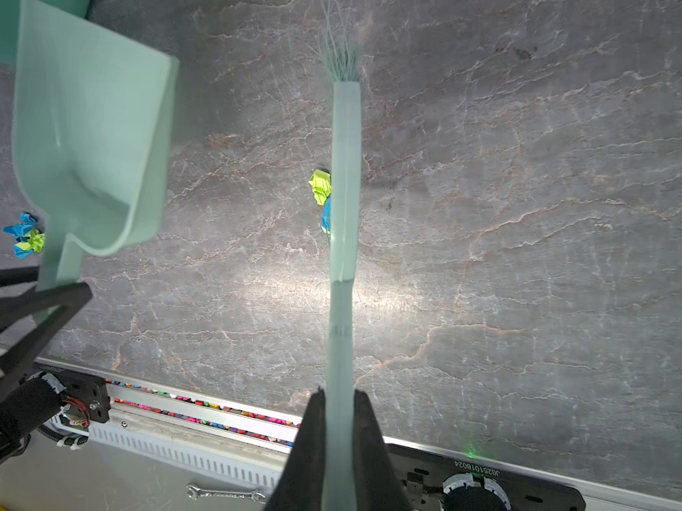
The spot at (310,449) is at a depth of 70 mm.
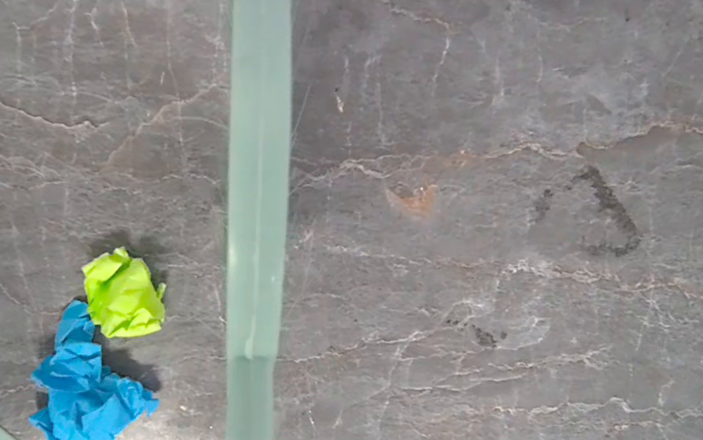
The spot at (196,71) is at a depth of 226 mm.
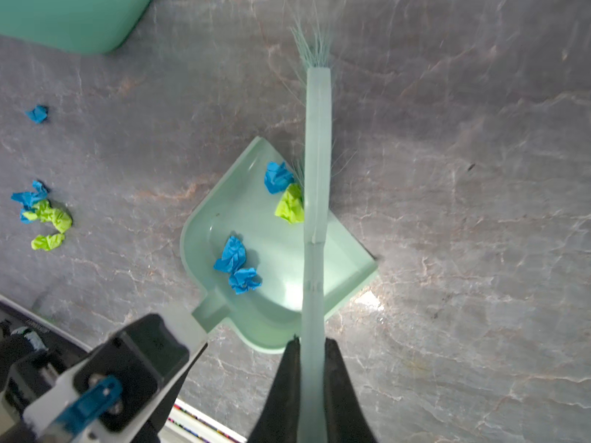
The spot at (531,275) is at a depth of 171 mm.
